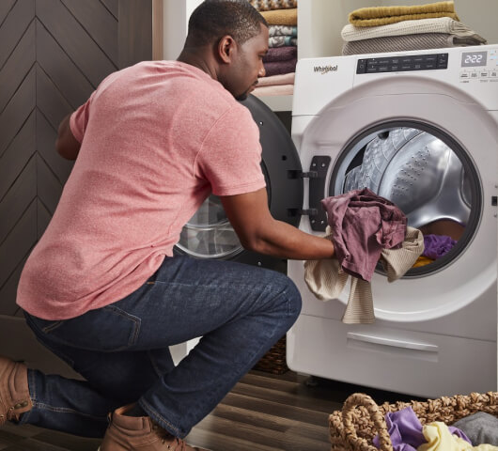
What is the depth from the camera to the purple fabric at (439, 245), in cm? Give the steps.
Opposite edges: (423, 242), (456, 242)
Real size across the line of sight ≈ 8.6 cm
Size in the image = 456 - 423 = 33 px
Focal length ≈ 650 px
Depth = focal length * real size / size in the image = 650 * 8.6 / 33 = 169.4 cm
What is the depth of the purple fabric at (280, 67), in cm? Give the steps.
Opposite edges: (264, 70), (296, 65)
Real size across the line of sight ≈ 10.4 cm
Size in the image = sqrt((296 - 264)^2 + (70 - 65)^2) = 32 px
Depth = focal length * real size / size in the image = 650 * 10.4 / 32 = 211.2 cm
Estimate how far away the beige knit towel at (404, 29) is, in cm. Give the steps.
Opposite edges: (340, 32), (477, 33)
Real size across the line of sight ≈ 37.3 cm
Size in the image = sqrt((477 - 340)^2 + (33 - 32)^2) = 137 px
Depth = focal length * real size / size in the image = 650 * 37.3 / 137 = 177.0 cm
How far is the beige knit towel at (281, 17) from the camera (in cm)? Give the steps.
Opposite edges: (261, 14), (297, 14)
Real size across the line of sight ≈ 11.7 cm
Size in the image = 297 - 261 = 36 px
Depth = focal length * real size / size in the image = 650 * 11.7 / 36 = 211.2 cm
